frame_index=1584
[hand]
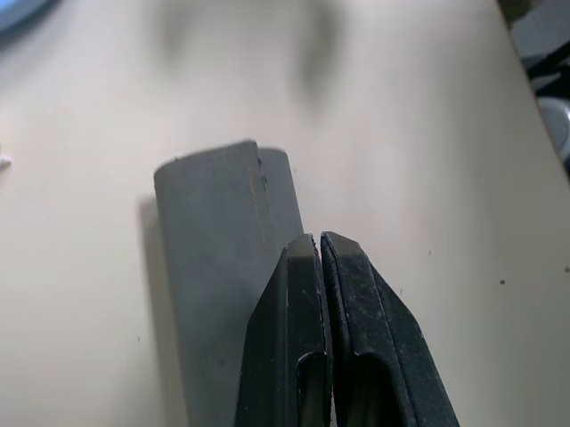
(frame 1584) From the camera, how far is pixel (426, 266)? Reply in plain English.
Along the camera's viewing axis, pixel (426, 266) is 173 millimetres out.
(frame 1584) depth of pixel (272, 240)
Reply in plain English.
Looking through the camera, pixel (272, 240) is about 139 millimetres away.
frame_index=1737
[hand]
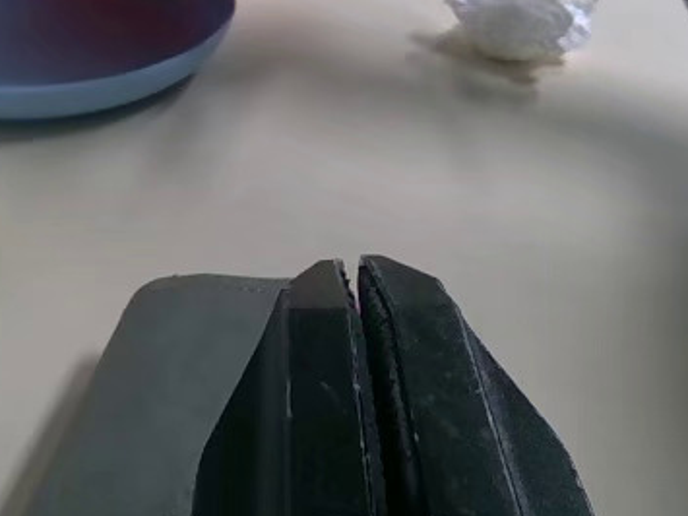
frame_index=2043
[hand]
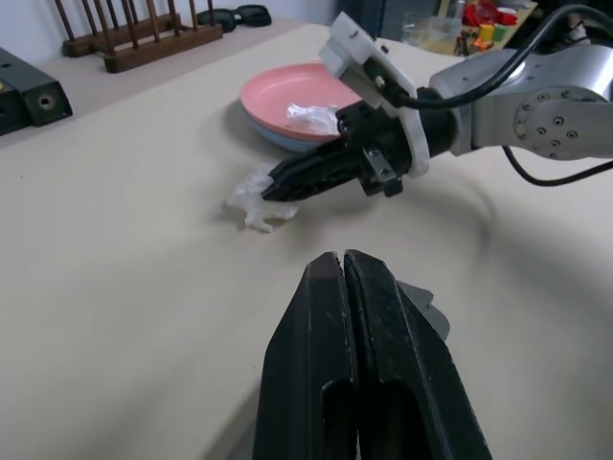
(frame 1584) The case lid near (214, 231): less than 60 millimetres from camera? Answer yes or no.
no
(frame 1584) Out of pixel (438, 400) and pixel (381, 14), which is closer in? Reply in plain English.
Looking at pixel (438, 400) and pixel (381, 14), what sits nearer the lens is pixel (438, 400).
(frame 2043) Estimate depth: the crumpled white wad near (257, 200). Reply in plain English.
The distance between the lens and the crumpled white wad near (257, 200) is 286 millimetres.
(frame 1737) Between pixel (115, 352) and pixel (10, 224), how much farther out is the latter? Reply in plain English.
The difference in camera distance, pixel (10, 224) minus pixel (115, 352), is 78 millimetres.
